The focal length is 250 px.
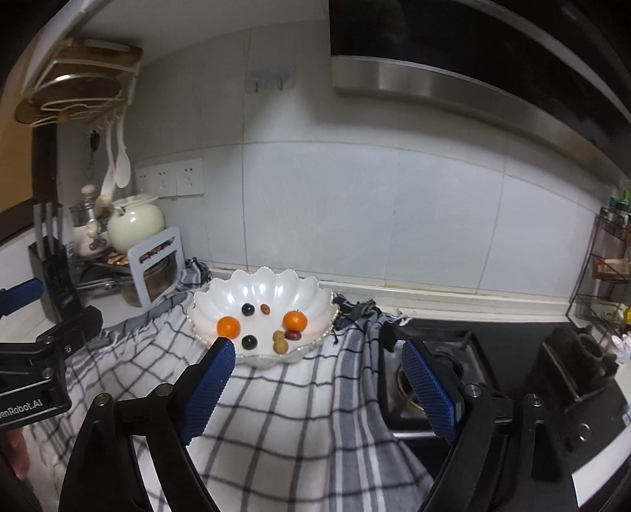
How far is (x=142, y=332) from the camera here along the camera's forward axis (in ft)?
1.352

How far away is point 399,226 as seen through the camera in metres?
0.512

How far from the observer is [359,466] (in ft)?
0.699

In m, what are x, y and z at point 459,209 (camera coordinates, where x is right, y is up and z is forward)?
(0.318, 0.107, 0.473)

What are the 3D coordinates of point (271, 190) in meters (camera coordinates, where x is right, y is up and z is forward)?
(-0.099, 0.146, 0.528)

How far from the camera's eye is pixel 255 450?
237mm

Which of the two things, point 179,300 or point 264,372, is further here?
point 179,300

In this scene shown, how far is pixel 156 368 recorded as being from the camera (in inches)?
13.40

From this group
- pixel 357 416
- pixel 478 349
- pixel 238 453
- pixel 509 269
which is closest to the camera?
pixel 238 453

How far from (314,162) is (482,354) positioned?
497 mm

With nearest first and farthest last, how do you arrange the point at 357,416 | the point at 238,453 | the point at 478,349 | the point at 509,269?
the point at 238,453
the point at 357,416
the point at 478,349
the point at 509,269

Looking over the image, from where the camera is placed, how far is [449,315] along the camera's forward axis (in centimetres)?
53.2

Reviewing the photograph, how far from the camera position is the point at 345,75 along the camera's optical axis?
0.329m

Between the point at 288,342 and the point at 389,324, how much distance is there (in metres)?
0.185

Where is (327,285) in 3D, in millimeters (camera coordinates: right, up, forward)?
(28, -69, 580)

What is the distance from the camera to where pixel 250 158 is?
1.659 feet

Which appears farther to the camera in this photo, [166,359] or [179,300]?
[179,300]

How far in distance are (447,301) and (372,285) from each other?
0.200 meters

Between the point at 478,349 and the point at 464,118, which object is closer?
the point at 478,349

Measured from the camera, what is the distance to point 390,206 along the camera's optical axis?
1.643 feet

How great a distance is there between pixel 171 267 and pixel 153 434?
627 millimetres

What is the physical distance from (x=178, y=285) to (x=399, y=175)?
58.0 cm

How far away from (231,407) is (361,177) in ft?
1.587
